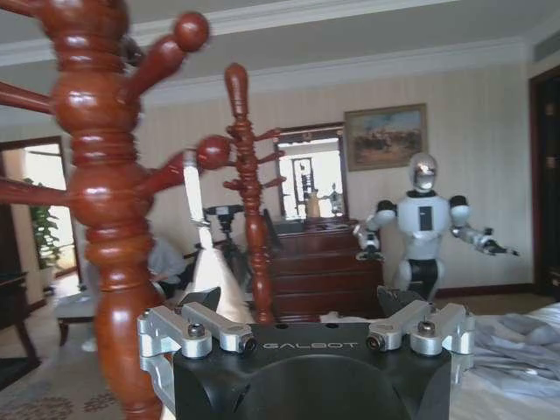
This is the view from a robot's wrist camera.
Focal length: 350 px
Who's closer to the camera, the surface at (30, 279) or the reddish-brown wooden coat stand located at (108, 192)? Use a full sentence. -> Comparing how far the surface at (30, 279) and the reddish-brown wooden coat stand located at (108, 192) are from the camera, the nearer is the reddish-brown wooden coat stand located at (108, 192).
